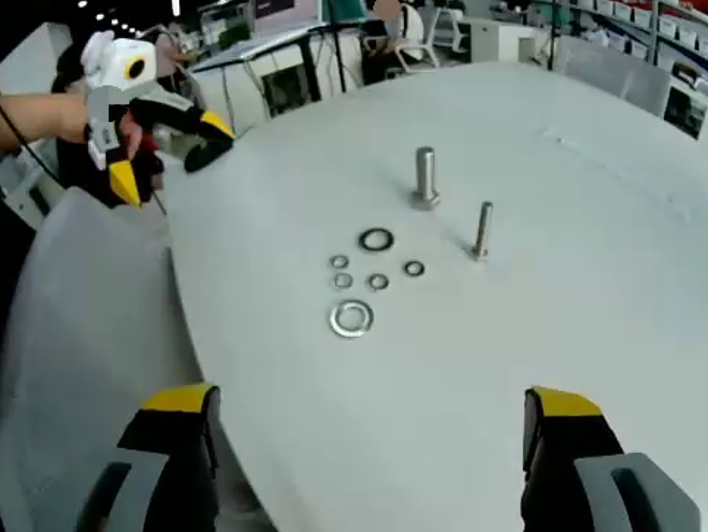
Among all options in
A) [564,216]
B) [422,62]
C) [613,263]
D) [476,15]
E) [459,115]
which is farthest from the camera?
[476,15]

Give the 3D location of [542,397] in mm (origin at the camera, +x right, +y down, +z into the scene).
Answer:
(63, 45, 84)

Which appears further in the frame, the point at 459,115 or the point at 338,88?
the point at 338,88

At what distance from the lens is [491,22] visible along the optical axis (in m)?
2.192

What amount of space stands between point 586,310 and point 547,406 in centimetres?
19.1

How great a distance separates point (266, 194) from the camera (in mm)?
388

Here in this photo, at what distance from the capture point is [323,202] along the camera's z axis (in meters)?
0.358

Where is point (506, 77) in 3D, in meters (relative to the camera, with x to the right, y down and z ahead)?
(0.434, -0.537, 0.694)

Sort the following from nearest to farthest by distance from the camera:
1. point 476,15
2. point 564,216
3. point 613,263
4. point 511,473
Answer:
point 511,473, point 613,263, point 564,216, point 476,15

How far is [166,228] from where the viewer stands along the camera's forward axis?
1.247 feet

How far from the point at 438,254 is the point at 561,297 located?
121 mm

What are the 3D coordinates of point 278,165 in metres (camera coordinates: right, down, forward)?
(-0.114, -0.150, 0.440)

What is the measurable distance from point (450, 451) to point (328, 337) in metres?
0.124

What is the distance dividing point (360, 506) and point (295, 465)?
0.165 ft

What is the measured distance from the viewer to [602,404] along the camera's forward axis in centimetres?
15.7

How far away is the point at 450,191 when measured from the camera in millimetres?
341

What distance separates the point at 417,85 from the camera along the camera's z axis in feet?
2.134

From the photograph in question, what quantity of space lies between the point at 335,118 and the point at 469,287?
0.438 meters

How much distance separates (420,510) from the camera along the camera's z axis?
0.466ft

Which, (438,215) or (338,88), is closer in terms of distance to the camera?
(438,215)

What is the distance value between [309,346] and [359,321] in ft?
0.144

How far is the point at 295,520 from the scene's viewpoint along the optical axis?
0.474 ft

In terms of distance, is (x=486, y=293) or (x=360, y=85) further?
(x=360, y=85)
